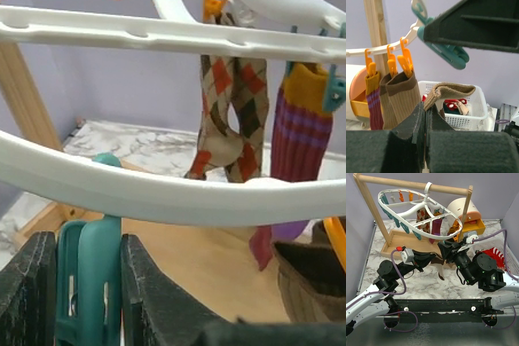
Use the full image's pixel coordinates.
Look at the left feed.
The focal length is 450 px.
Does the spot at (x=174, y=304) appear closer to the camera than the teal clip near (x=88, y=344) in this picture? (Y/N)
Y

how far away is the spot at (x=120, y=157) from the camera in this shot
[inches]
about 35.8 in

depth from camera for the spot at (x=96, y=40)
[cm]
about 21.1 cm

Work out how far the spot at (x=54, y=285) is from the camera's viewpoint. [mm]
about 126 mm

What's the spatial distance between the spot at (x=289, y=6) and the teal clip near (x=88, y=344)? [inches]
about 10.6 in

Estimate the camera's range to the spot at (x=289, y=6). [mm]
about 317 mm

